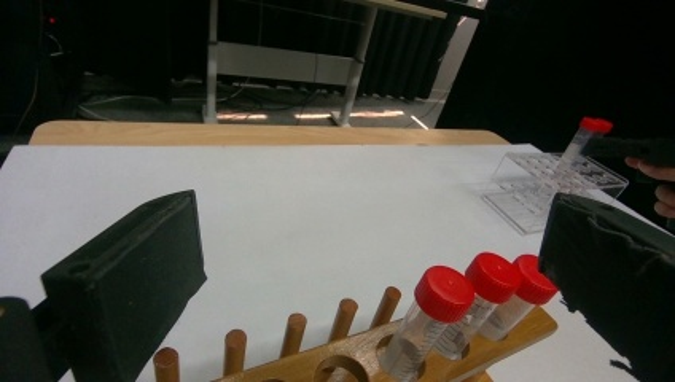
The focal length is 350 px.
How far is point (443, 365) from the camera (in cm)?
15.8
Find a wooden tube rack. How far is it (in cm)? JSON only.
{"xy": [351, 354], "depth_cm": 15.2}
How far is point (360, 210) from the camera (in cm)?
38.5
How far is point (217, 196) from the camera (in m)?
0.349
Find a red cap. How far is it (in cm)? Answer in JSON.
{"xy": [443, 290], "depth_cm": 13.1}
